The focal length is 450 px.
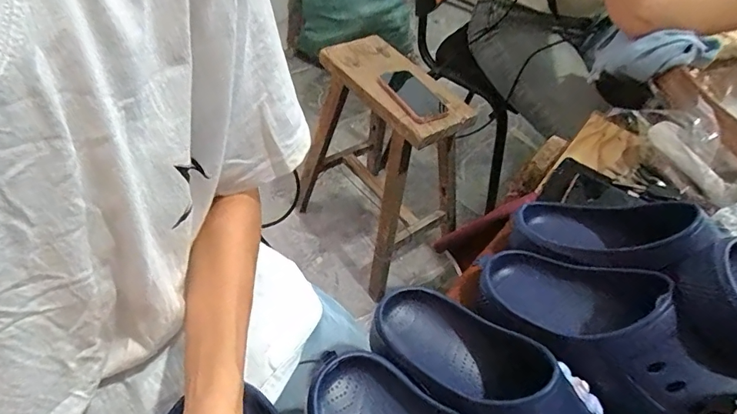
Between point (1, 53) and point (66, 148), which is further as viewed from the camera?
point (66, 148)

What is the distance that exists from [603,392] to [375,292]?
2.828ft

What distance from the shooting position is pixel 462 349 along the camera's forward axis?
0.404 meters

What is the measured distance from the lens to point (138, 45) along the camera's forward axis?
0.228m

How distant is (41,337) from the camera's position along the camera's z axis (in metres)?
0.262

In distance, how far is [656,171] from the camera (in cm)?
60.2

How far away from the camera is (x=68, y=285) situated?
254mm

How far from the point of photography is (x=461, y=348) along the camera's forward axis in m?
0.405

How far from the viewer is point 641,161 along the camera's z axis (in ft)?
2.099

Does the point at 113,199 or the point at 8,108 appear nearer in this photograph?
the point at 8,108

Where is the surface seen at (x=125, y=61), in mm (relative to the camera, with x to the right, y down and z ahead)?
(-120, -72, 225)

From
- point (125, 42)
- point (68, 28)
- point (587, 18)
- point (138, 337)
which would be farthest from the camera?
point (587, 18)

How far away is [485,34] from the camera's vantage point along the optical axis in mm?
1150

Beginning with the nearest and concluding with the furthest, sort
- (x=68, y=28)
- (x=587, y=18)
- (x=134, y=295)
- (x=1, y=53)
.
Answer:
(x=1, y=53)
(x=68, y=28)
(x=134, y=295)
(x=587, y=18)

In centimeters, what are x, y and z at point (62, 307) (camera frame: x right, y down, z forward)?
(-17.7, 5.8, 26.2)

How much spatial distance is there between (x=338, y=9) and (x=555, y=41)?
42.88 inches

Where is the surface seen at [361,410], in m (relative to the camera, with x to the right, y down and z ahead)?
(-0.005, 0.162, 0.360)

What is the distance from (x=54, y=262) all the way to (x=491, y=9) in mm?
1130

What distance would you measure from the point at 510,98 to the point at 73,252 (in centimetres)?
102.8

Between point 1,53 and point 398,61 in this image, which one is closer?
point 1,53

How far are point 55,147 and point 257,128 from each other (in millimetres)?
158

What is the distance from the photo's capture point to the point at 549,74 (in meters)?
1.020

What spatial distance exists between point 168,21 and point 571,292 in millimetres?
386
